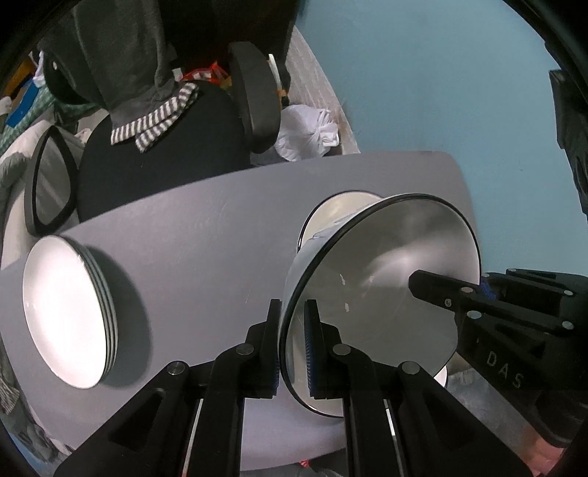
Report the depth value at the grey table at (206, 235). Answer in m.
0.208
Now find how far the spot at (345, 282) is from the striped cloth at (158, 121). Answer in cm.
52.3
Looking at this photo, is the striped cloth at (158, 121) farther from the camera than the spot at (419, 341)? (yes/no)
yes
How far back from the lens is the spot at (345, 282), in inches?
5.0
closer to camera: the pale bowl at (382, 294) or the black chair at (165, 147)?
pale bowl
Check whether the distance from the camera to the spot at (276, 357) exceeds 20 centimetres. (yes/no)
no
